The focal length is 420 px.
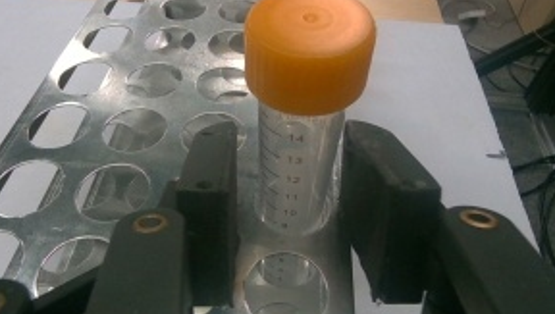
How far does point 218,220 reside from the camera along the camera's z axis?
0.071m

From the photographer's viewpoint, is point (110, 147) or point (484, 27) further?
point (484, 27)

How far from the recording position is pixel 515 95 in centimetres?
139.2

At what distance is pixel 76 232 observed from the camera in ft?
0.329

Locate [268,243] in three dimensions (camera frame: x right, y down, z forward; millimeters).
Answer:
(-2, 19, 90)

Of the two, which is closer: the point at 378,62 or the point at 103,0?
the point at 103,0

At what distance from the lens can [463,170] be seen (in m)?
0.219

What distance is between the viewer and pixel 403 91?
0.260 meters

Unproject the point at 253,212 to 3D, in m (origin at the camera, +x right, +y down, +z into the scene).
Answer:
(-0.006, 0.013, 0.094)

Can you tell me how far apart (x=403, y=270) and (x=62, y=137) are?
20.0 centimetres

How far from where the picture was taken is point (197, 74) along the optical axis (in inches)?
5.57

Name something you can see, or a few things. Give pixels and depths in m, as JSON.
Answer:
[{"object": "single tube", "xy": [299, 162], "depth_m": 0.077}, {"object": "orange cap", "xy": [311, 47], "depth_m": 0.058}]

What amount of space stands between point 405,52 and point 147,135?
21.4 cm

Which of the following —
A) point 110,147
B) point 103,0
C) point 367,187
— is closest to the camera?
point 367,187

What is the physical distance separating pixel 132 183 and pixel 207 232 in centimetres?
5.2

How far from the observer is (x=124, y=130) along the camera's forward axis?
0.415 feet

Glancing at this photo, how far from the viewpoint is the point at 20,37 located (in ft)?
0.908
